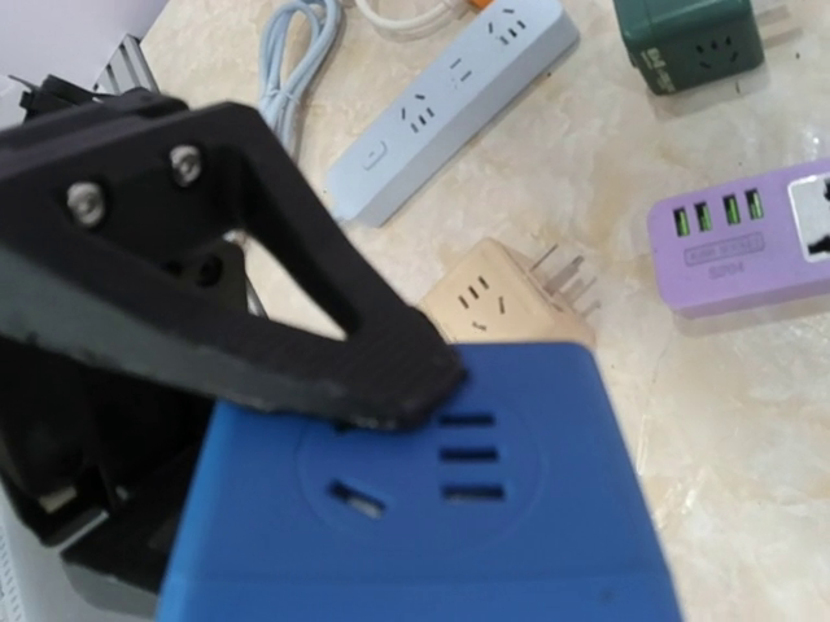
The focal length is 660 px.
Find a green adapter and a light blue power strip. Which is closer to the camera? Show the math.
Green adapter: pixel (686, 39), depth ≈ 26.1 cm
Light blue power strip: pixel (448, 97), depth ≈ 35.9 cm
Depths: 26.1 < 35.9
Closer: green adapter
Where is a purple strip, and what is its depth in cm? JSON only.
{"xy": [746, 235], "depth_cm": 24.9}
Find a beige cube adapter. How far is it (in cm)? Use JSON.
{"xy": [499, 292], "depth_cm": 28.3}
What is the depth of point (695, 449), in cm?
27.5
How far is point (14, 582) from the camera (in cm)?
64.2
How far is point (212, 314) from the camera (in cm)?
9.2
